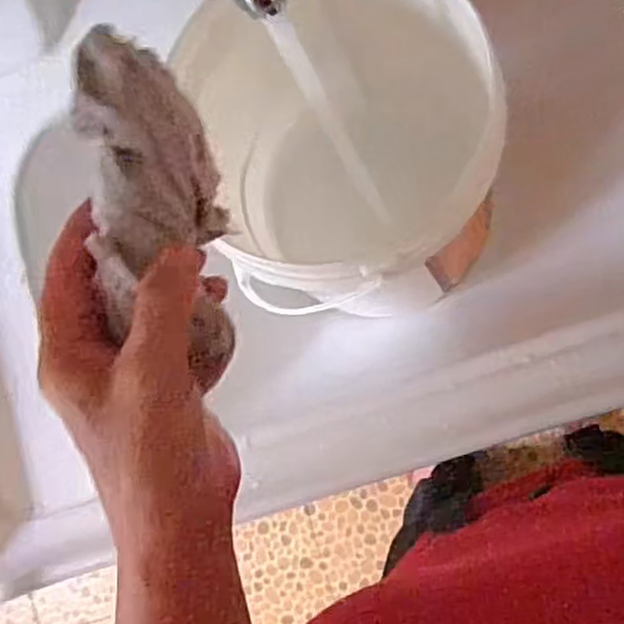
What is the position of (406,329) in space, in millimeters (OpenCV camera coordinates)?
(76, 14, 566)

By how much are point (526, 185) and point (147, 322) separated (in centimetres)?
38.5

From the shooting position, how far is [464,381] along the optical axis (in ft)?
1.652

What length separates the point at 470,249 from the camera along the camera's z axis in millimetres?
576

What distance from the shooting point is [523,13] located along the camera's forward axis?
1.797 ft

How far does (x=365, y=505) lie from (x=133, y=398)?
1134 millimetres

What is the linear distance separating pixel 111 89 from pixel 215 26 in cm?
23.8

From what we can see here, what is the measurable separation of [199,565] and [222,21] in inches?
14.35

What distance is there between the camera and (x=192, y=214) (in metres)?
0.312

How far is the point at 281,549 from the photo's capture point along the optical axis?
136.0 centimetres

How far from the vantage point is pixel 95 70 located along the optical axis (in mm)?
279

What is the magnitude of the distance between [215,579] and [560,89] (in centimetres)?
44.4

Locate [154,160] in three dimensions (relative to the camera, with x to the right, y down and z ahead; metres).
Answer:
(-0.060, -0.059, 0.297)

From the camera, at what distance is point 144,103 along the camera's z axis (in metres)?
0.292

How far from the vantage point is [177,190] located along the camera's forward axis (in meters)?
0.304

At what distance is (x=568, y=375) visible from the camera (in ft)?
1.538

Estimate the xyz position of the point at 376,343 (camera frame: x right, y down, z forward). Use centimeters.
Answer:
(5.3, 2.6, 56.8)

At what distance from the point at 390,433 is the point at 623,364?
0.164m
